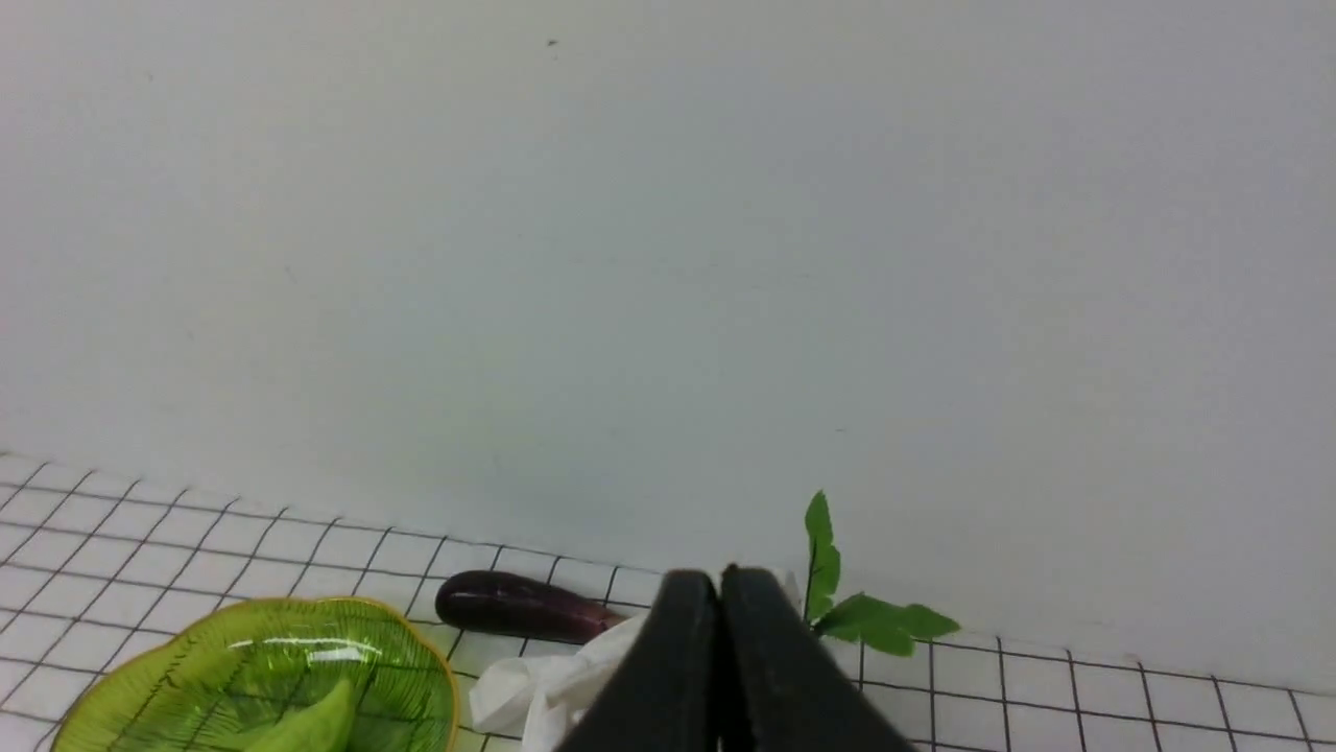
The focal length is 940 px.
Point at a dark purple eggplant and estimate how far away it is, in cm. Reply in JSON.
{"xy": [488, 602], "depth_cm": 66.4}
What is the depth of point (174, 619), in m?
0.701
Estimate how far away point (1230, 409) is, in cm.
52.9
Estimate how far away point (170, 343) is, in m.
0.703
